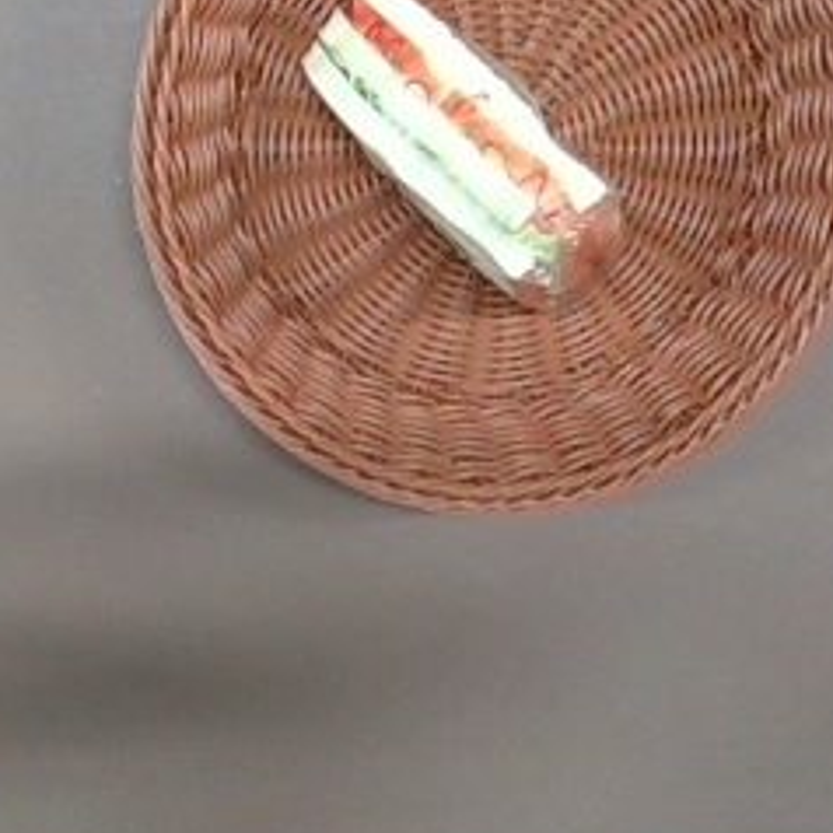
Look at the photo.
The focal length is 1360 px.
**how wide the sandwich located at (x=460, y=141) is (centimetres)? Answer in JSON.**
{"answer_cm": 5.1}

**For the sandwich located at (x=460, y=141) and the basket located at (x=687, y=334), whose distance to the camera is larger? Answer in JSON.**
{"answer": "basket"}

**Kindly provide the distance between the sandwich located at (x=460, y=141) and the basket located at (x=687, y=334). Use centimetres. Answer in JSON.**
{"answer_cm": 15.3}

